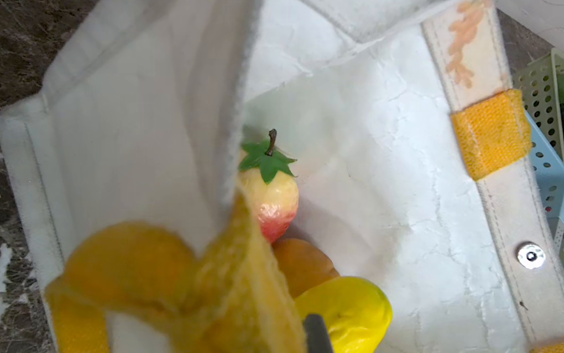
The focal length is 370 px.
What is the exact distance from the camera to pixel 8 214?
24.5cm

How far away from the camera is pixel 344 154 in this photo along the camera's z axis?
9.43 inches

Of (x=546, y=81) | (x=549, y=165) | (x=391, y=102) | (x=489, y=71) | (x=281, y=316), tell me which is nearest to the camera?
(x=281, y=316)

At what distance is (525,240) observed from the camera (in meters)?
0.210

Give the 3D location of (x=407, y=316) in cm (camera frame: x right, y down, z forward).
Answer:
(8.7, 8.8, 26.7)

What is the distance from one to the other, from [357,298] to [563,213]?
0.330m

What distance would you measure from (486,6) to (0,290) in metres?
0.303

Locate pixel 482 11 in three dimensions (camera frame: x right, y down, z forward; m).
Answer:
(0.088, -0.068, 0.152)

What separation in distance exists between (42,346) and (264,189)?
0.532ft

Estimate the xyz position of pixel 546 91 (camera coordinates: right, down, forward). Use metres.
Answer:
(0.348, -0.106, 0.467)

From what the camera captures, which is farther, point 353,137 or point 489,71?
point 353,137

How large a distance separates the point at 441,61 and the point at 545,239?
111mm

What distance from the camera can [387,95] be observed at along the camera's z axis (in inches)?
7.94

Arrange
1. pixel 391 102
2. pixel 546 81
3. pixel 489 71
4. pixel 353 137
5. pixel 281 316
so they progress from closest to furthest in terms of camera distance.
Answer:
1. pixel 281 316
2. pixel 489 71
3. pixel 391 102
4. pixel 353 137
5. pixel 546 81

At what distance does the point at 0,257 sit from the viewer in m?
0.240

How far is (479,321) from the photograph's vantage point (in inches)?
9.63

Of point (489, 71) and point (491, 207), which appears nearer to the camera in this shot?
point (489, 71)

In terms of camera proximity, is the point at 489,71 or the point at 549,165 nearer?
the point at 489,71

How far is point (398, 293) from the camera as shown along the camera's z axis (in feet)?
0.873

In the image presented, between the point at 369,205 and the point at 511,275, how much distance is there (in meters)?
0.089

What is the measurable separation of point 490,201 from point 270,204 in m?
0.129

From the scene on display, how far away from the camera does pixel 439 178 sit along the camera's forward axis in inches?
8.69

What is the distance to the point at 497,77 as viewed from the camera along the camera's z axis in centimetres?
17.4
